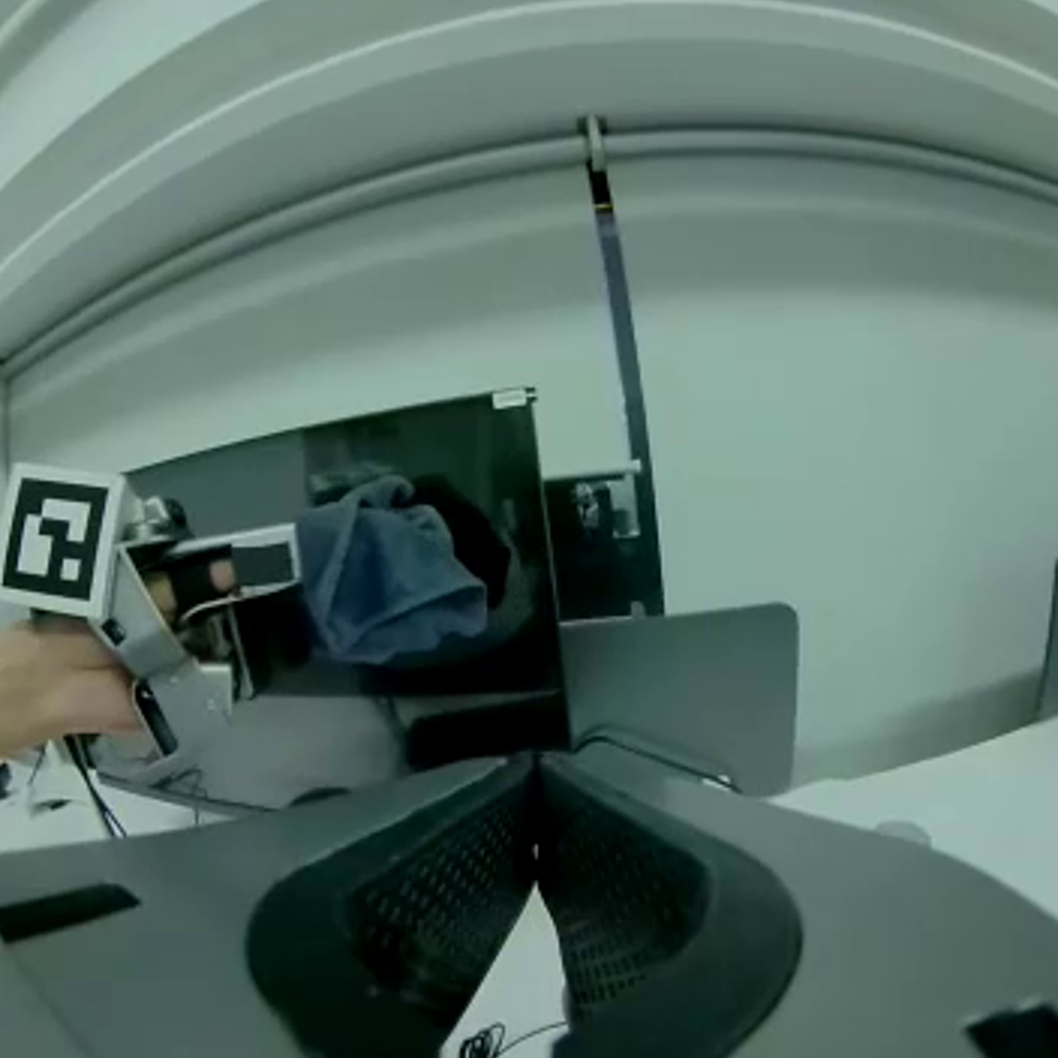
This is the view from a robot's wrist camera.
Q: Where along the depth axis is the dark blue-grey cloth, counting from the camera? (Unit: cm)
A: 22.7 centimeters.
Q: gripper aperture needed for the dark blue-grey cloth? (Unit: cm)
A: 8.1 centimeters.
